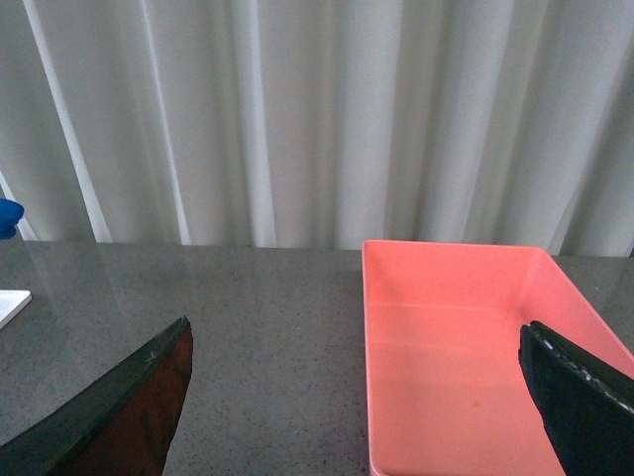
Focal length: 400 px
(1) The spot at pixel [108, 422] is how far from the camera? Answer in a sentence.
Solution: The camera is separated from the spot at pixel [108, 422] by 65 mm.
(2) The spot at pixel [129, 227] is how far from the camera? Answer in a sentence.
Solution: The camera is separated from the spot at pixel [129, 227] by 745 mm.
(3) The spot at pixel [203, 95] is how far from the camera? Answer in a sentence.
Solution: The camera is separated from the spot at pixel [203, 95] by 621 mm.
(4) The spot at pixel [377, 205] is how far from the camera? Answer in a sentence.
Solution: The camera is separated from the spot at pixel [377, 205] by 676 mm.
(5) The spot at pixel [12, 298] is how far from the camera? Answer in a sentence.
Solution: The camera is separated from the spot at pixel [12, 298] by 583 mm.
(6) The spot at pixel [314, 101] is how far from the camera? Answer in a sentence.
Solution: The camera is separated from the spot at pixel [314, 101] by 618 mm.
